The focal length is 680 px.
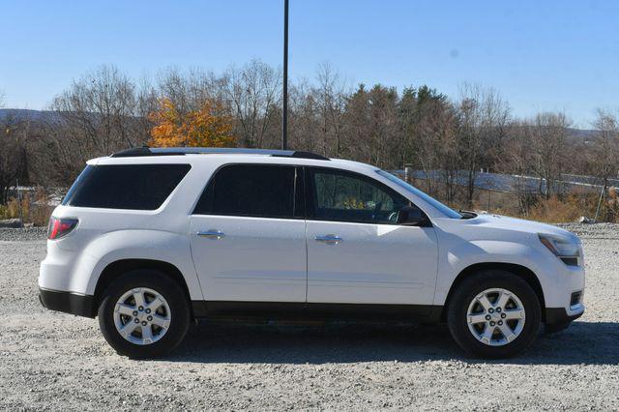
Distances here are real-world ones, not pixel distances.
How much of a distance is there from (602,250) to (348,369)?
10569mm

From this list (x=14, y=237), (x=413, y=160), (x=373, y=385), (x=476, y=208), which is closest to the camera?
(x=373, y=385)

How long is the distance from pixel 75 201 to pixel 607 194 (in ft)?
80.6

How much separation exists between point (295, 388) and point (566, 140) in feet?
110

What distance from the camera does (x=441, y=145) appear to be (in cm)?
3766

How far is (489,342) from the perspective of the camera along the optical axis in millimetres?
6066

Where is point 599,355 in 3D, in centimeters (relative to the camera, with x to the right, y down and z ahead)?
(269, 139, 635)

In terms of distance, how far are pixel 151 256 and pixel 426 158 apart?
32533 millimetres

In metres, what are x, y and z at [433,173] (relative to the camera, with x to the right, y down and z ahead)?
(6.58, -1.72, 36.19)

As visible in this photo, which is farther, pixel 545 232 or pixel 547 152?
pixel 547 152

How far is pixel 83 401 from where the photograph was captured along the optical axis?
495cm

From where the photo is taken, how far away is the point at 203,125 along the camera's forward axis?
30.5m

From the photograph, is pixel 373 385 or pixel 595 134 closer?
pixel 373 385

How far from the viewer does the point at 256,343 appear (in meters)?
6.74

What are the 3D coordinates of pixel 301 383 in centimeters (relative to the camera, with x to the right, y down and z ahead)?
(-7, 141, 541)

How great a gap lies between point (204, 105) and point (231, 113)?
18.9 ft

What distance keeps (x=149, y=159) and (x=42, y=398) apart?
233 cm

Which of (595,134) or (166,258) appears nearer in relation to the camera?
(166,258)

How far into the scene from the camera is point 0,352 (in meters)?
6.31

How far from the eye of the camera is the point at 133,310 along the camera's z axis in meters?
6.02

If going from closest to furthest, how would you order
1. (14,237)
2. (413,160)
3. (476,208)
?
(14,237)
(476,208)
(413,160)

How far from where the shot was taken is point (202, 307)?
19.9 feet

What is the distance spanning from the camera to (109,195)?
20.4ft
